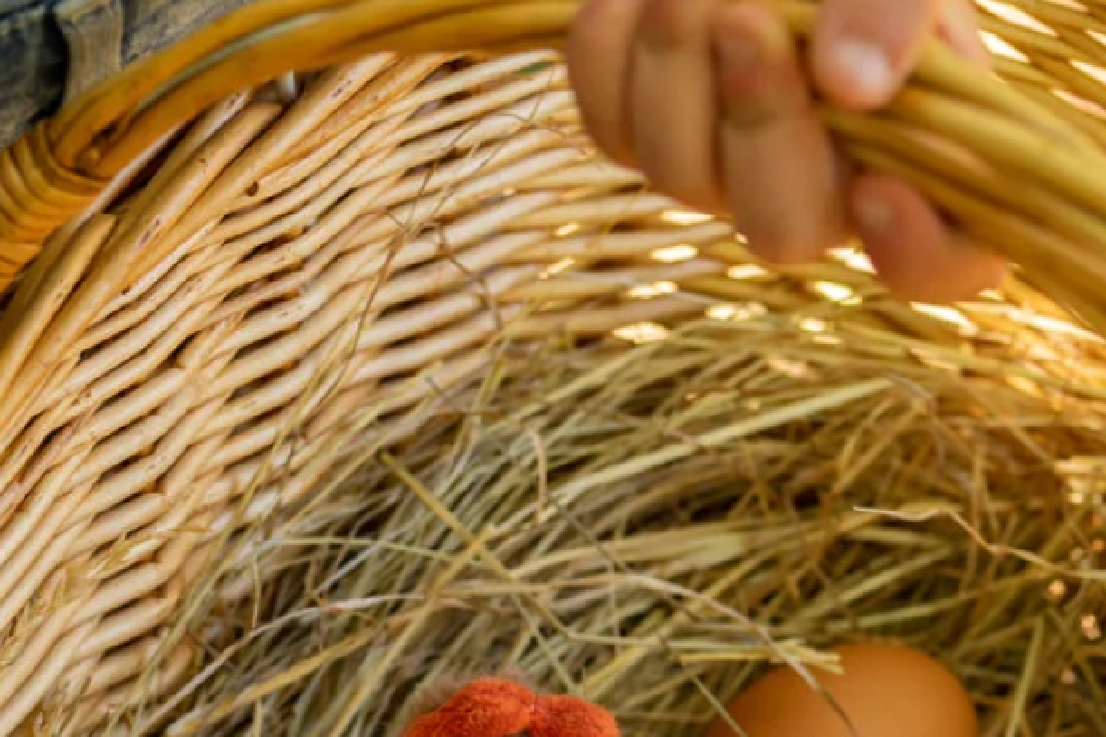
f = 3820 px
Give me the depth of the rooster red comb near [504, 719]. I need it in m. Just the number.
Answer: 0.69
